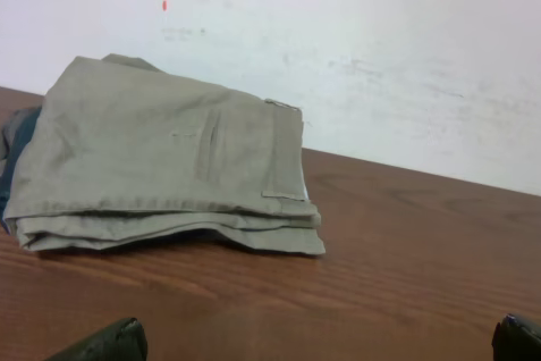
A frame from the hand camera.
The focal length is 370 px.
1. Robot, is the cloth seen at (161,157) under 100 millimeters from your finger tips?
nope
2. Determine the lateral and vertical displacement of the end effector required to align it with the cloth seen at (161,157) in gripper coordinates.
left by 153 millimeters; down by 42 millimeters
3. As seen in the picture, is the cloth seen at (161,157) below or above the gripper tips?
above
